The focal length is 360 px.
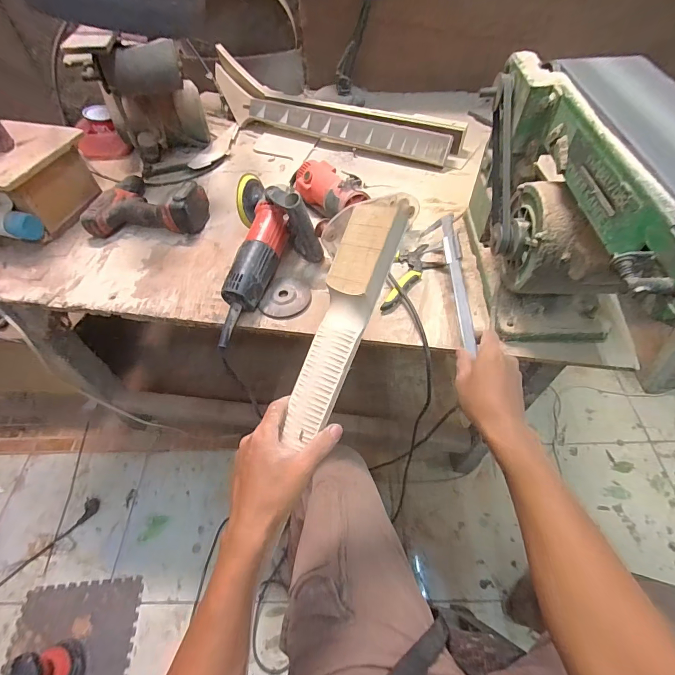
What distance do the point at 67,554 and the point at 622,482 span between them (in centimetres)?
159.8

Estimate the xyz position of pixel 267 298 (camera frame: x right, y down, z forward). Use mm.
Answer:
(-113, -64, 587)

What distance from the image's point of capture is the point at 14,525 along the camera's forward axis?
1045 millimetres

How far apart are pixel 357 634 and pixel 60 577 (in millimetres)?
960

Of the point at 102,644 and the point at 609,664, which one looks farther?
the point at 102,644

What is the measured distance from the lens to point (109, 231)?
0.69m

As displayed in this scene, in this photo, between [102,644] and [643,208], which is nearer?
[643,208]

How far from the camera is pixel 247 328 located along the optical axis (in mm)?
573

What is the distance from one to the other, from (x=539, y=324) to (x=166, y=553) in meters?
1.12

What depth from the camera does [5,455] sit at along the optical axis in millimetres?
1168

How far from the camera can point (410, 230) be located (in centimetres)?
68.3

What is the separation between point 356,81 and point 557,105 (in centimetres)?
81.7

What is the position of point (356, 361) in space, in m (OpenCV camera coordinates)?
(0.066, 0.082, 1.256)

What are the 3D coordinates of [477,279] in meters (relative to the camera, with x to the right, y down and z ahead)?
(0.232, -0.097, 0.598)

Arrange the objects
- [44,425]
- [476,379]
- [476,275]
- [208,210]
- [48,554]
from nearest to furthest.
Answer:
1. [476,379]
2. [476,275]
3. [208,210]
4. [48,554]
5. [44,425]

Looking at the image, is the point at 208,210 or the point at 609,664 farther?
the point at 208,210

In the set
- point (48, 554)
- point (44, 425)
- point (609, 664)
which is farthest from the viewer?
point (44, 425)

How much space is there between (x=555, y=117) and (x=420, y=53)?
0.76 m

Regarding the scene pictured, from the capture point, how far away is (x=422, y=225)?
0.69 meters

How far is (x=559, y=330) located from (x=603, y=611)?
33.5cm

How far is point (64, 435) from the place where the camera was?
1.21 metres

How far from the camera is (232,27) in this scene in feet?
3.20

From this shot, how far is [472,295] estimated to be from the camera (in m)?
0.58
